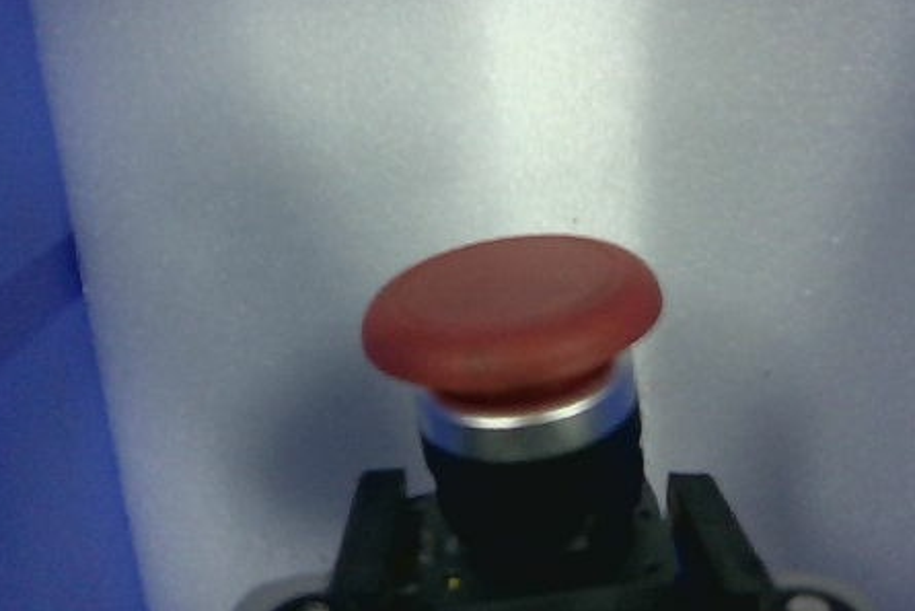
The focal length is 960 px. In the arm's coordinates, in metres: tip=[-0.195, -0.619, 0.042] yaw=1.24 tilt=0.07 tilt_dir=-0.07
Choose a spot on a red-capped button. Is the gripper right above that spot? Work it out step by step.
Red-capped button: at (517, 319)
Spot straight below the gripper: (529, 490)
Offset right in the picture: about -0.005 m
Offset up in the picture: about 0.044 m
Picture right, in the arm's axes = (cos(yaw), sin(yaw)) = (cos(1.24), sin(1.24)) = (0.325, 0.946)
Picture up, in the arm's axes = (-sin(yaw), cos(yaw)) = (-0.946, 0.325)
Move = offset right * picture right + offset up * picture up = -0.005 * (0.325, 0.946) + 0.044 * (-0.946, 0.325) = (-0.043, 0.010) m
New position = tip + move = (-0.195, -0.619) + (-0.043, 0.010) = (-0.238, -0.609) m
Distance to move = sqrt((-0.043)^2 + 0.010^2) = 0.044 m
Lined up (within 0.02 m)? 0.044 >= 0.02, so no
